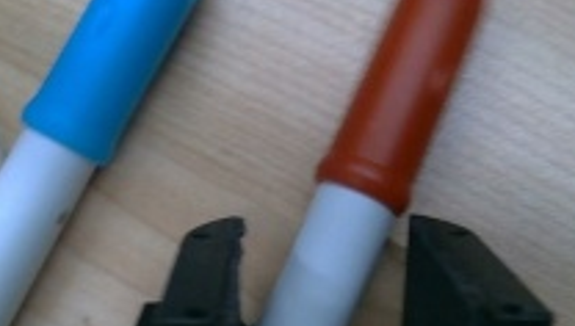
The distance of the blue-capped marker at (48, 183) from the red-capped marker at (366, 189) is about 5.5 cm.
Looking through the camera, the surface at (460, 142) is about 11.6 cm away.
The image puts the red-capped marker at (366, 189) at a depth of 10.3 cm.
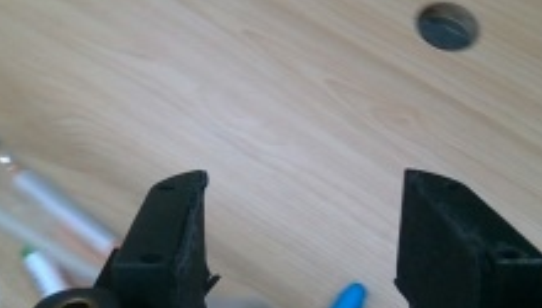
The distance of the surface at (102, 232) from the surface at (134, 52) is about 14.7 cm.
Looking through the camera, the surface at (11, 16) is about 41.4 cm away.
The image puts the surface at (134, 52) at a depth of 40.1 cm.
